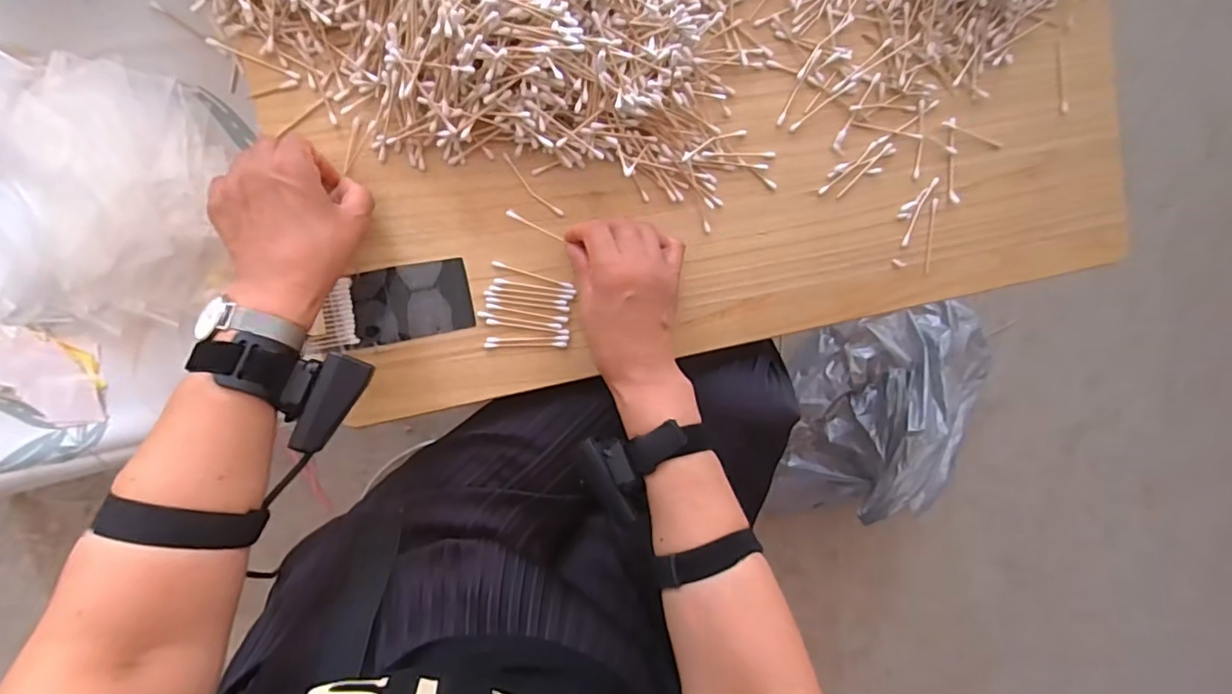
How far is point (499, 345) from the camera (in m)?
0.489
